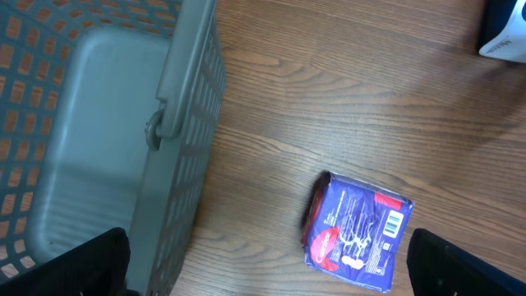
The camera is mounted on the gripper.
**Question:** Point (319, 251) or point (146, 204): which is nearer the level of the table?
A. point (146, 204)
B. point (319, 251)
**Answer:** B.

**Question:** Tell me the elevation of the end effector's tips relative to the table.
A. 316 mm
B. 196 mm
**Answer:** A.

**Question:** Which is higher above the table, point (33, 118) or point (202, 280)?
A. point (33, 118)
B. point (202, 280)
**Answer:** A.

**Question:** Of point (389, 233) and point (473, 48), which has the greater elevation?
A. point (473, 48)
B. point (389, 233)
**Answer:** B.

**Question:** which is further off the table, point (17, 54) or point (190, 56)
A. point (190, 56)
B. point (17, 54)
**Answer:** A.

